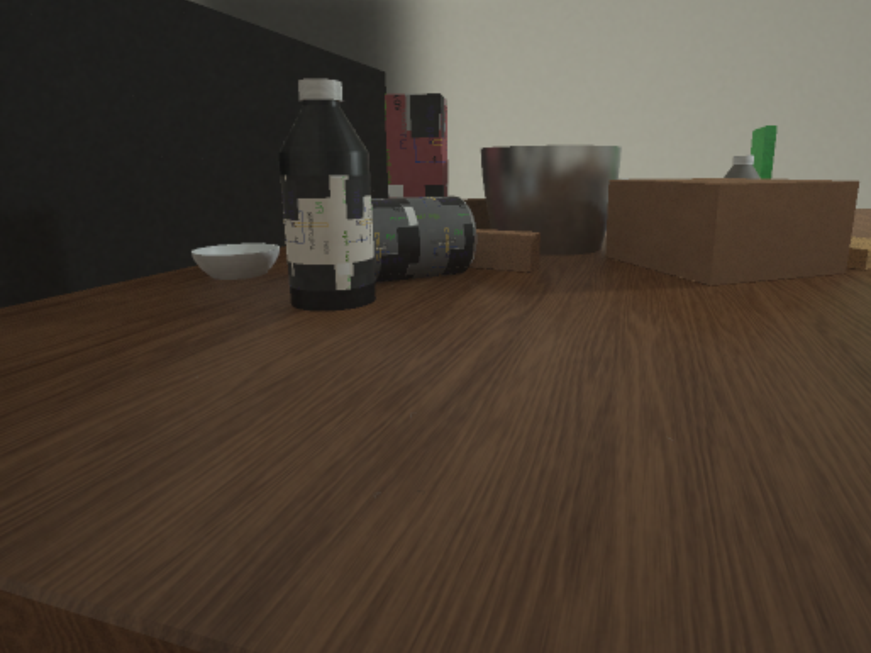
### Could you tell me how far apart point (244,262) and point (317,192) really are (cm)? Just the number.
16.4

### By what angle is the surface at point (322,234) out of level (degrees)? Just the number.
90

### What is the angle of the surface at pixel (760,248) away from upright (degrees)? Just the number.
0

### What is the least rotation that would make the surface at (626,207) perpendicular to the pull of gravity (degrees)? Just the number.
90

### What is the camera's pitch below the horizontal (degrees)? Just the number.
16

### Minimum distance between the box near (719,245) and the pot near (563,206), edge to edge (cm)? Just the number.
1.6

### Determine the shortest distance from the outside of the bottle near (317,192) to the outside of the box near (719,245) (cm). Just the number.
27.7

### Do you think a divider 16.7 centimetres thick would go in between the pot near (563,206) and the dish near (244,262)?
Yes

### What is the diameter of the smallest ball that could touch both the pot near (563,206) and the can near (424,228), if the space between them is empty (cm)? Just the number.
11.0

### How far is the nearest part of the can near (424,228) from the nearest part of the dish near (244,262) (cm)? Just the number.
6.6

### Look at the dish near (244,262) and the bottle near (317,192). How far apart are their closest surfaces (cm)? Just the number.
9.1

